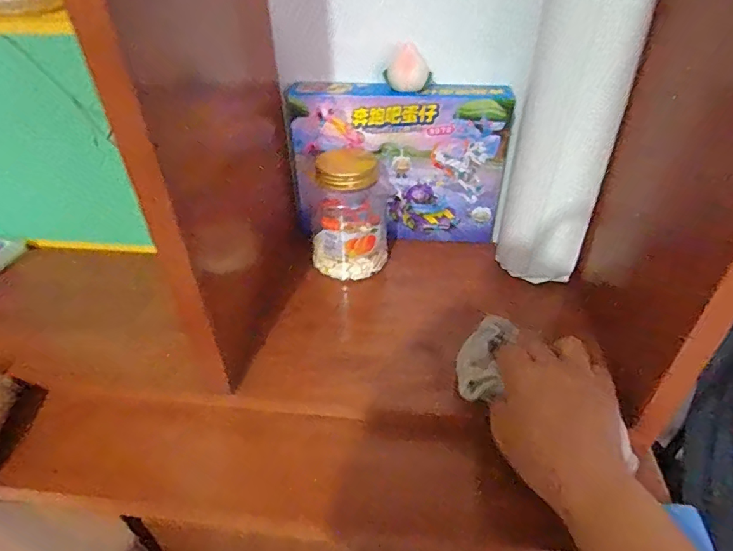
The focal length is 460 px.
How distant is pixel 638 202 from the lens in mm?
467

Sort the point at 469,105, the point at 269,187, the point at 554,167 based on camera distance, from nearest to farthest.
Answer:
the point at 554,167, the point at 469,105, the point at 269,187

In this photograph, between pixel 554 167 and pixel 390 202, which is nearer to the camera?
pixel 554 167

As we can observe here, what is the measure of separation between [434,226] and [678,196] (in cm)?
24.5

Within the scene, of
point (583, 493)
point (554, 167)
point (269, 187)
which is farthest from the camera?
point (269, 187)

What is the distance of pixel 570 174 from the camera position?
0.420 metres

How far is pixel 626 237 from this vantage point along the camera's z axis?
0.474 metres

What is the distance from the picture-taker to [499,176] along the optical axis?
504 mm

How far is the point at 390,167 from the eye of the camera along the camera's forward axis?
20.14 inches

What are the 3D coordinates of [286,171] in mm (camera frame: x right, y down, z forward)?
(-90, -117, 518)

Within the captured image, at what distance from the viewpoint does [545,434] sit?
0.980 feet

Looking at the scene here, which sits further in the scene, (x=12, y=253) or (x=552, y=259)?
(x=12, y=253)

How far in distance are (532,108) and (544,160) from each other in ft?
0.160

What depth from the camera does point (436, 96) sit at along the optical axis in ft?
1.525

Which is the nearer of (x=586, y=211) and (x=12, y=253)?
(x=586, y=211)

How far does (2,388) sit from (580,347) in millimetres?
475

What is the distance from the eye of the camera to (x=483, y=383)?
14.18 inches

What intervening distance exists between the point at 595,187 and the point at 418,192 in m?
0.182

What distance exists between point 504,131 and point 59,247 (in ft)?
1.770

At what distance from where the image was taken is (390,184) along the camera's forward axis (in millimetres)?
523

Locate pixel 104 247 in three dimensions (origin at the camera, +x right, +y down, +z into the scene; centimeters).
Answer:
(-32.1, -3.5, 56.4)

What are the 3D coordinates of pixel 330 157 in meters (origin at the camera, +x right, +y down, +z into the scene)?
(-0.039, -0.128, 0.503)

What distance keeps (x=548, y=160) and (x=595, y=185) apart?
55mm
